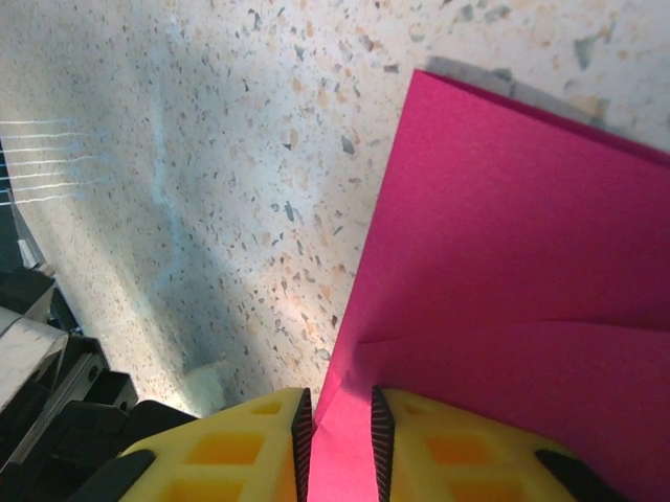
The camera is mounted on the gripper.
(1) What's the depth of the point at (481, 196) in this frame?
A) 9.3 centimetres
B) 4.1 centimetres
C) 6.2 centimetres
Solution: C)
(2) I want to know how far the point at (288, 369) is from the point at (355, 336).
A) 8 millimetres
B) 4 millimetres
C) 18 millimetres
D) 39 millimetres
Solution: D)
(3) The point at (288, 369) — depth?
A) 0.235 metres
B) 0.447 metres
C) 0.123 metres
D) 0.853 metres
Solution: C)
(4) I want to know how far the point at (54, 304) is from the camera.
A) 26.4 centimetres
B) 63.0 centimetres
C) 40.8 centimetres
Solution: C)
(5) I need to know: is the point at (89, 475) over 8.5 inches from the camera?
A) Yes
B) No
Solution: B)
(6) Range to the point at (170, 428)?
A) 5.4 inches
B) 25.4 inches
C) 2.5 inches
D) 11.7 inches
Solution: A)
